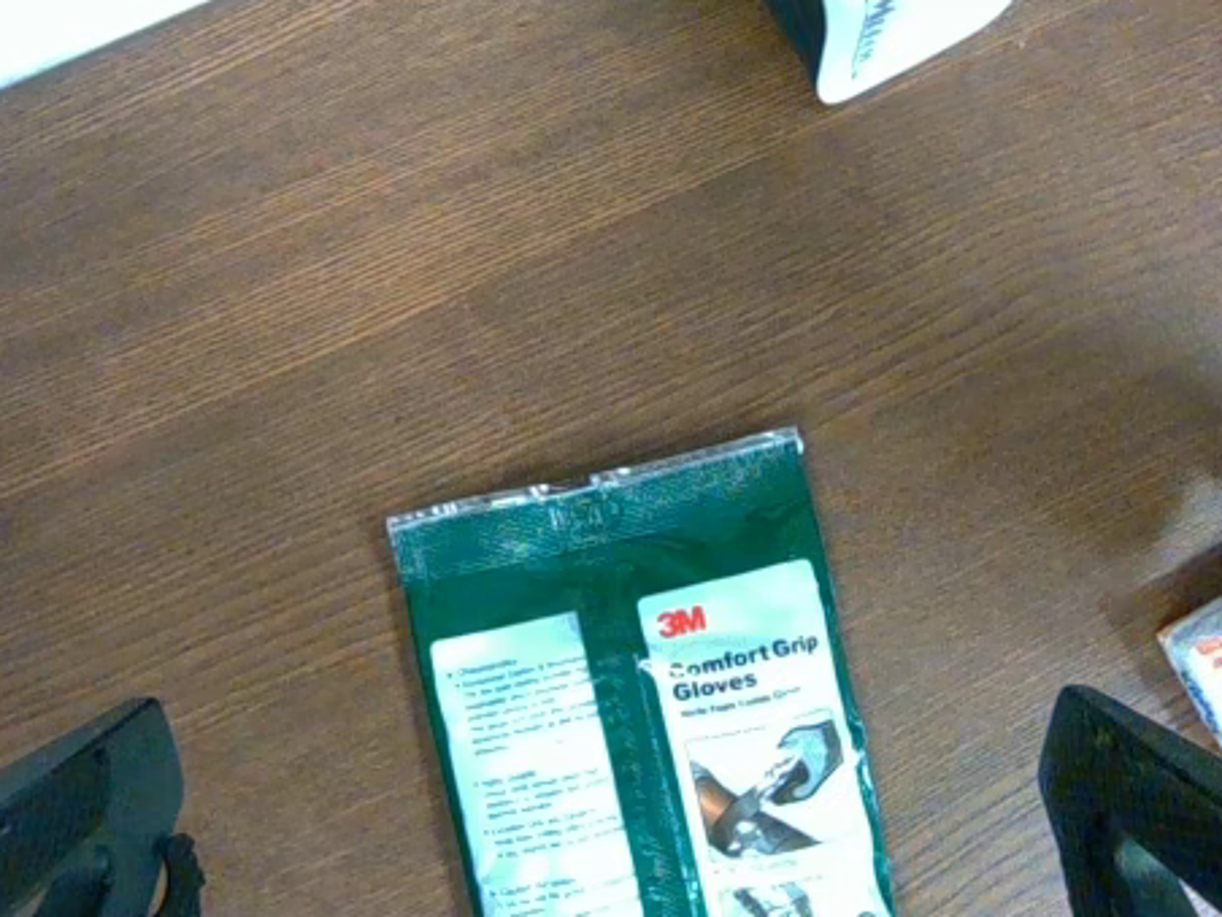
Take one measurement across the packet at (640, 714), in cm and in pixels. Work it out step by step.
Actual size ≈ 13.6 cm
Edges: (440, 757), (845, 670)
Size in pixels = √((845 - 440)² + (757 - 670)²) = 414 px
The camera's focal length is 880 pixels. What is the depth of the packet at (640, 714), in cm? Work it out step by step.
Distance = focal length · actual size / size in pixels = 880 · 13.6 / 414 = 28.9 cm
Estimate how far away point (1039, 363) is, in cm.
31.8
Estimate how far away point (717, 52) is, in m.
0.335
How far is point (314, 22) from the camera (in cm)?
33.7
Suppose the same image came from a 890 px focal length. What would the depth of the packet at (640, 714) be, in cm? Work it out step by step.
Distance = focal length · actual size / size in pixels = 890 · 13.6 / 414 = 29.2 cm
